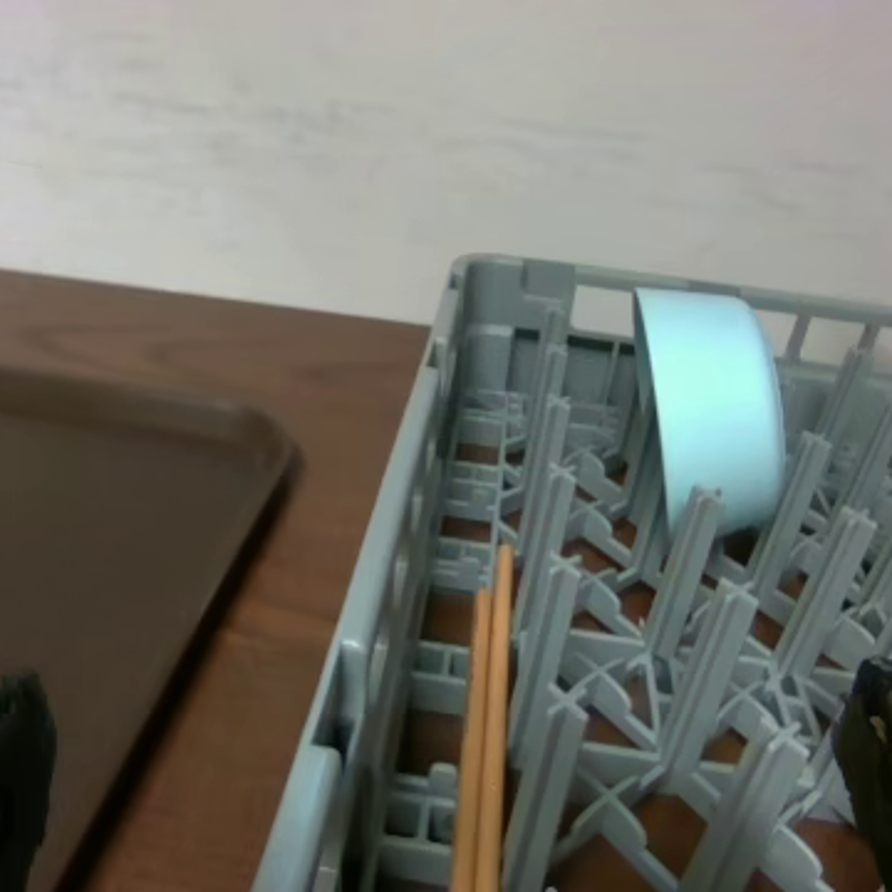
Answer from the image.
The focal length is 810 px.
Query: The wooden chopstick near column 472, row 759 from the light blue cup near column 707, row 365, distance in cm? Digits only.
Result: 17.4
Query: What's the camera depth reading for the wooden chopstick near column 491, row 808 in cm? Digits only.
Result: 24.6
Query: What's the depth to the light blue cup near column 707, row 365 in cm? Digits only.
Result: 31.9
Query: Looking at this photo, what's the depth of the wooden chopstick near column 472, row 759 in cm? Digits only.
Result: 26.1
